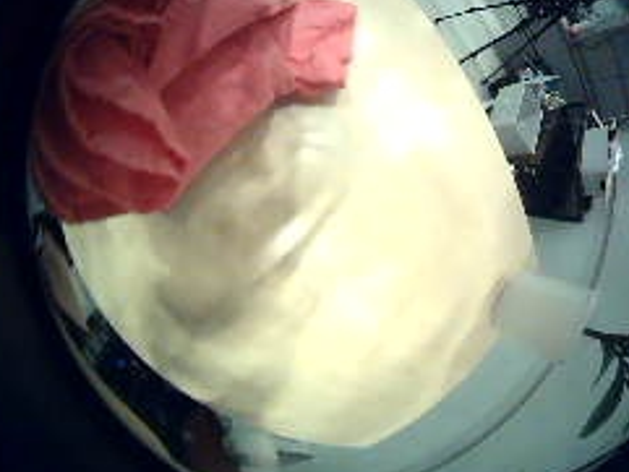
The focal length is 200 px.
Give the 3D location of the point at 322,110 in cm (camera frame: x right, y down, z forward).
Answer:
(0.2, -13.5, 18.8)

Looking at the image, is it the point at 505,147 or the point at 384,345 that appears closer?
the point at 384,345

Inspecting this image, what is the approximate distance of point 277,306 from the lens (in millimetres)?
253

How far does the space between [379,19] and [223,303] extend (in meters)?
0.43

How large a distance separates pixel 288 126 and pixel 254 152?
0.149 ft

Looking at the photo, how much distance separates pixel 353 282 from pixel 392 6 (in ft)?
1.33

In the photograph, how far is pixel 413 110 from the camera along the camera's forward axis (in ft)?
0.63

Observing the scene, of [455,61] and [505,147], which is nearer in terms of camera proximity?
[455,61]

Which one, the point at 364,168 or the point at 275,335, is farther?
the point at 275,335

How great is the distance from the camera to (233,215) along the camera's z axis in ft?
0.71

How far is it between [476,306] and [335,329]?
0.29 metres

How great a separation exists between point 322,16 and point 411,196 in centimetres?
25.1

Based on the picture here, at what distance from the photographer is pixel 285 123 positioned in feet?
0.62

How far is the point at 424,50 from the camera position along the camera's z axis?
16.4 cm

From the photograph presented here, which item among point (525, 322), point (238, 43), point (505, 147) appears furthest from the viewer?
point (505, 147)

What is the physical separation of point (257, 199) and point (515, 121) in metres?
1.19

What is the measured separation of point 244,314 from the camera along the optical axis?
25.2 cm

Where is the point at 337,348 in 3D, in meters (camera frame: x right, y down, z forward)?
(0.024, 0.167, 0.285)

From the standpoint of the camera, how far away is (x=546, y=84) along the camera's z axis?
401mm

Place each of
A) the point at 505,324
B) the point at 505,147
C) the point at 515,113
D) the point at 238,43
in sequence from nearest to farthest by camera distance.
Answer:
the point at 238,43
the point at 505,324
the point at 515,113
the point at 505,147

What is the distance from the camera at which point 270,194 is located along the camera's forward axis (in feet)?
0.69

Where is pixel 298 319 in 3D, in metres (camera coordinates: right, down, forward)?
(-0.024, 0.108, 0.262)

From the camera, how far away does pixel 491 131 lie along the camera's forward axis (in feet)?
0.69
